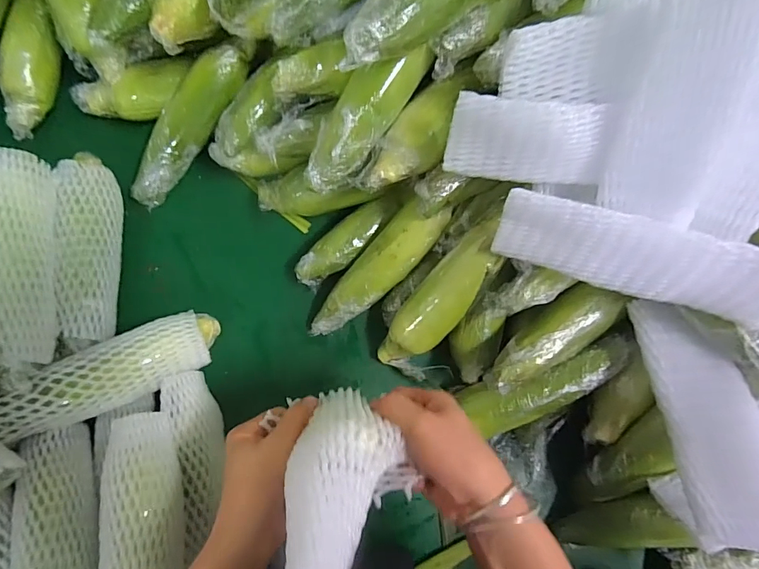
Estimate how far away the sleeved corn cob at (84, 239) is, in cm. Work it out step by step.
Opposite edges: (88, 153), (92, 345)
Physical span ≈ 21.1 cm
Span in pixels = sqrt((92 - 88)^2 + (345 - 153)^2) = 192 px
Focal length ≈ 430 px
Depth = focal length * physical span / span in pixels = 430 * 21.1 / 192 = 47.3 cm
